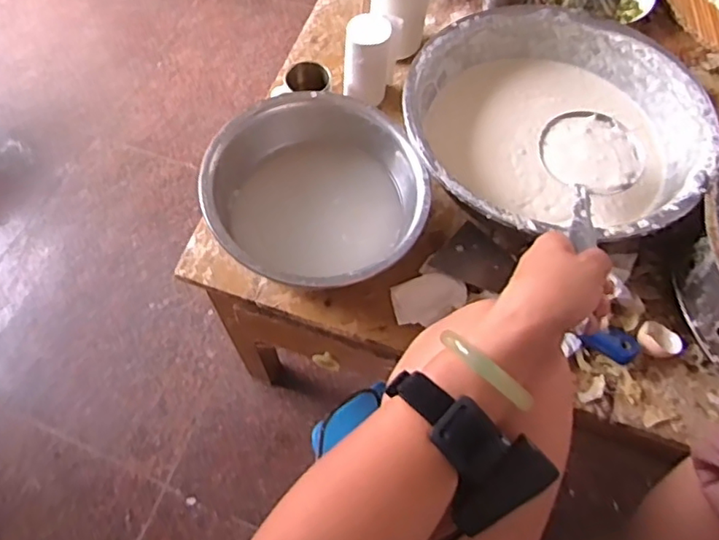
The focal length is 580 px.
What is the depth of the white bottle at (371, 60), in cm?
81.3
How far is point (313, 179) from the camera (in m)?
0.635
